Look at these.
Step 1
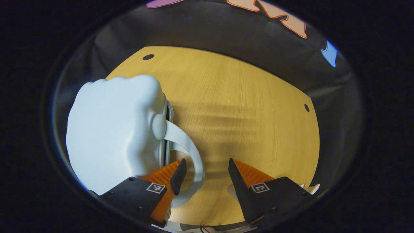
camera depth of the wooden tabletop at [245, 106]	305 mm.
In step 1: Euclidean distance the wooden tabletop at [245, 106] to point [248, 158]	175 mm.
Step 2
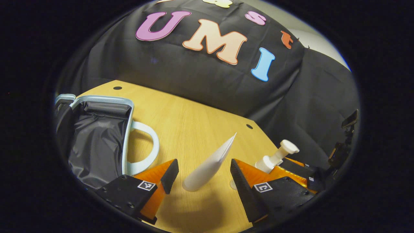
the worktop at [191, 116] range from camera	466 mm.
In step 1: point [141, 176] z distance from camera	86 mm.
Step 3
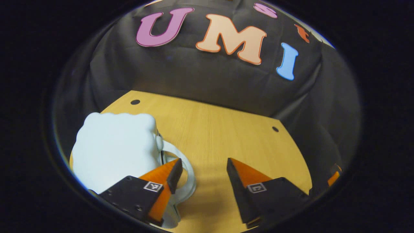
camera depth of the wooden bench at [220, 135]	409 mm.
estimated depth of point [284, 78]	465 mm.
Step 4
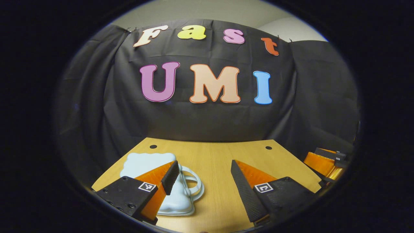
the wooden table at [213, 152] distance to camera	632 mm.
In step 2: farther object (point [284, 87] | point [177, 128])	Point [284, 87].
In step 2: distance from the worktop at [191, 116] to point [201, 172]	355 mm.
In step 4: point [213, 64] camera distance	612 mm.
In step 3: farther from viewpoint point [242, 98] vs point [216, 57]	Point [242, 98].
